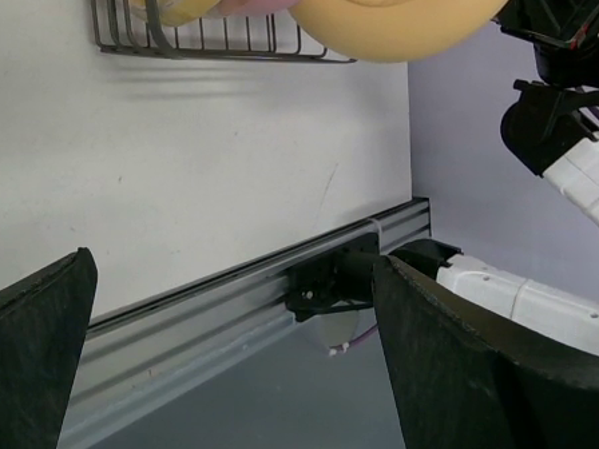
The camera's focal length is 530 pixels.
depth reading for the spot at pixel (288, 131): 605 millimetres
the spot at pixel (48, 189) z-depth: 381 millimetres
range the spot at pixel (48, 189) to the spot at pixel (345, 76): 433 millimetres
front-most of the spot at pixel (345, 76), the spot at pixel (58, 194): the spot at pixel (58, 194)
